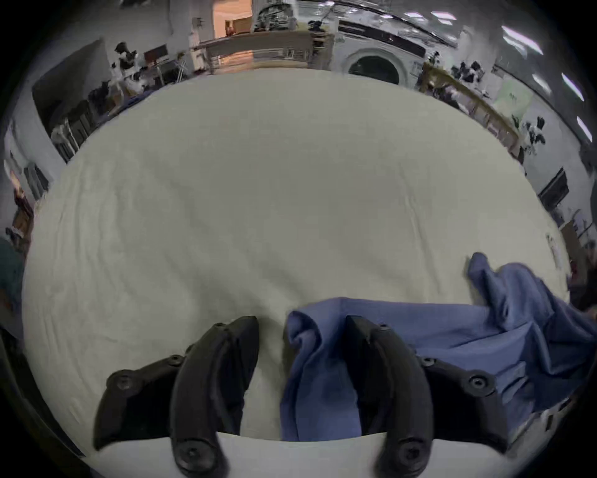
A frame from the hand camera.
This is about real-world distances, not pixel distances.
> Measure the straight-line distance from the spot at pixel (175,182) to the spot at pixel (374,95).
Just about 474 mm.
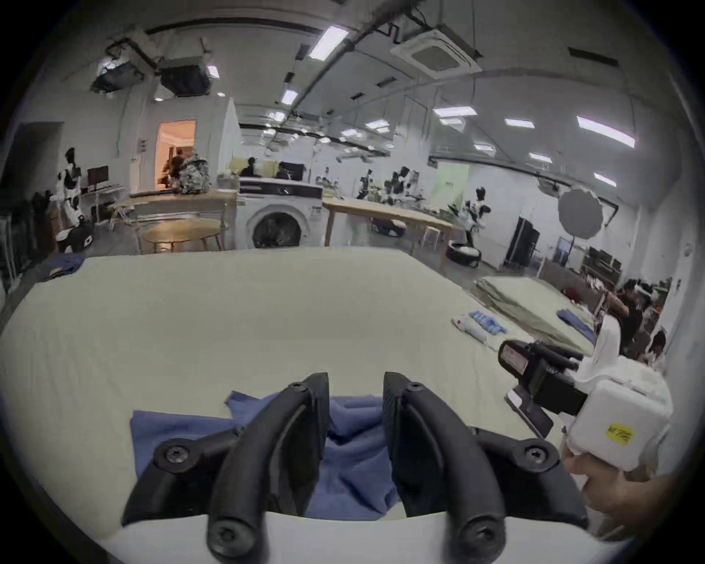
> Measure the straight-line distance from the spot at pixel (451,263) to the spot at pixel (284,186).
Just about 3270 mm.
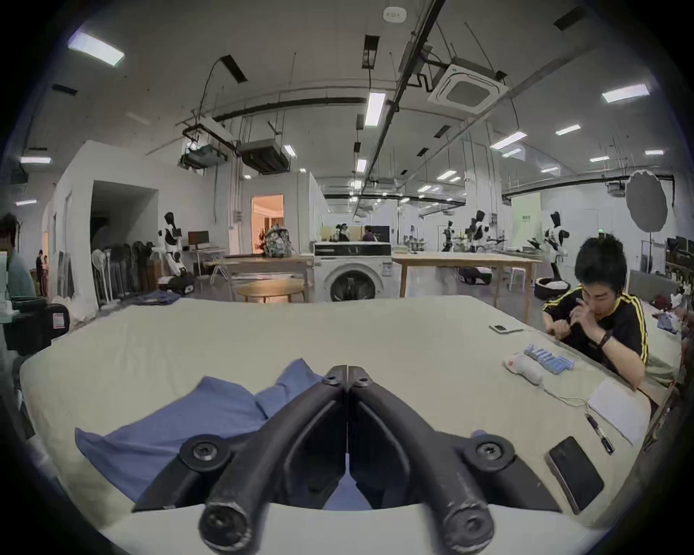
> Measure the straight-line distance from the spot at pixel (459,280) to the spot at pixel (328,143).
Just about 6868 mm.
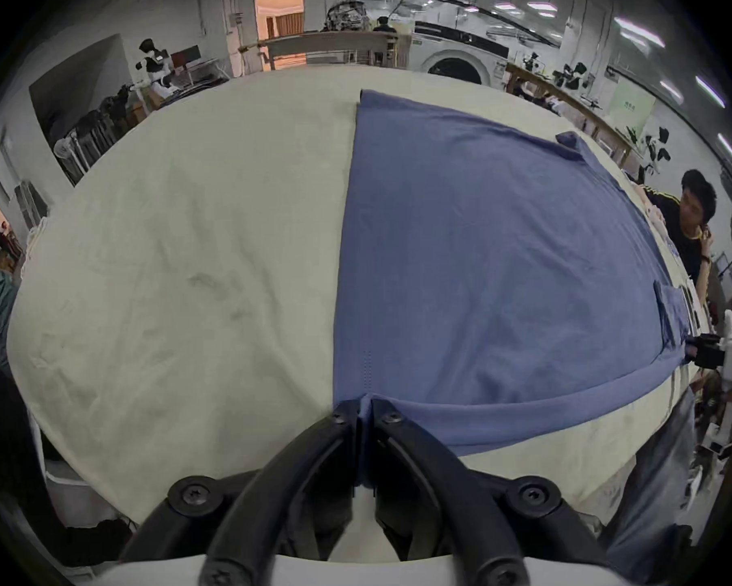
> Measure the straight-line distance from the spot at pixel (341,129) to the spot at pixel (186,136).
Just about 260 mm.
